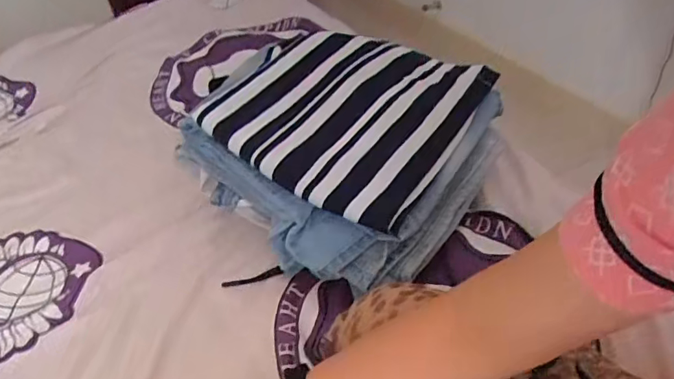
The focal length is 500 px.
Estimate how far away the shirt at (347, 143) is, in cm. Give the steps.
Edges: (221, 86), (412, 204)
True span ≈ 26.7 cm
Span in the image = √((412 − 221)² + (204 − 86)²) = 225 px
Depth = focal length × true span / span in the image = 500 × 26.7 / 225 = 59.3 cm
